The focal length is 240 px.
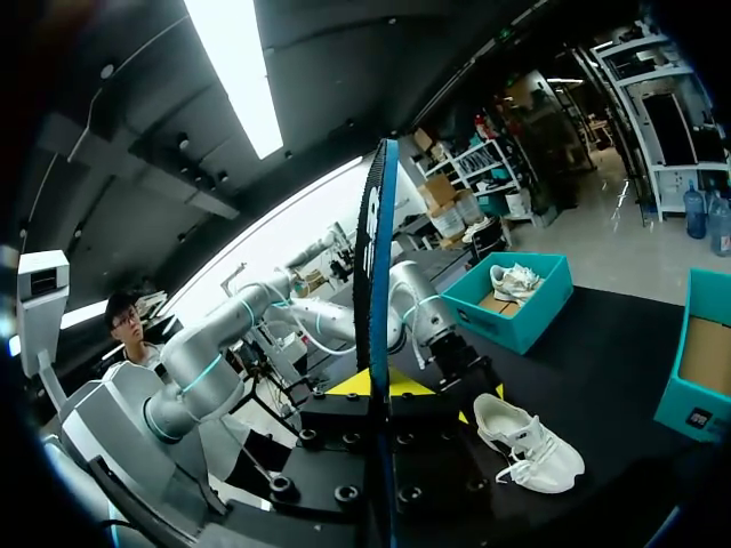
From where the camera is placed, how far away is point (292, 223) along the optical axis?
14.741 feet

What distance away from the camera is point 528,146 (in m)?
2.549

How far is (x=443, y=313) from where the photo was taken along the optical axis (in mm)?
492

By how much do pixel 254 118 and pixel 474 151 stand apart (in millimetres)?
3079

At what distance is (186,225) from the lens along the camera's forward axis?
3582mm

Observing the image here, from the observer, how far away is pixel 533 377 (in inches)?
18.64

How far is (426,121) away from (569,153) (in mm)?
3144

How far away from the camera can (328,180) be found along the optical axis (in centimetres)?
452.4

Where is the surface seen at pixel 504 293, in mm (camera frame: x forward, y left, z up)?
(784, -441, -46)

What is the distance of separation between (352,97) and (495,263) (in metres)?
4.099

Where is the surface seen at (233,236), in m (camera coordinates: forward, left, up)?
(4.210, 3.040, 0.912)

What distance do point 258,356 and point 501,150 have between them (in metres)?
3.969

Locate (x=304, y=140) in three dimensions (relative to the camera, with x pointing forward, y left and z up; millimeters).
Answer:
(3977, 1518, 2763)

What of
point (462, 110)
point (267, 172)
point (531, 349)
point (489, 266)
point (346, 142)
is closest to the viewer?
point (531, 349)

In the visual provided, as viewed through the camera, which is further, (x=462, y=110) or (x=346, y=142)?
(x=346, y=142)

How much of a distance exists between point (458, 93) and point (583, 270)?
3.548m

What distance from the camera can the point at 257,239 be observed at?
4.377 metres

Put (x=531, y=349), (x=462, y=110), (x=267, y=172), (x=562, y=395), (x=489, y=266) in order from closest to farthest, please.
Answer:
(x=562, y=395)
(x=531, y=349)
(x=489, y=266)
(x=462, y=110)
(x=267, y=172)

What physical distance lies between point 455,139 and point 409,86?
1.311m

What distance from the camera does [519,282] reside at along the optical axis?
0.693 metres

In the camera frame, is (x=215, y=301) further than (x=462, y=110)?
Yes

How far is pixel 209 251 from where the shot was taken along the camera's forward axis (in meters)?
4.109

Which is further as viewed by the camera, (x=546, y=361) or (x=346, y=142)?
(x=346, y=142)
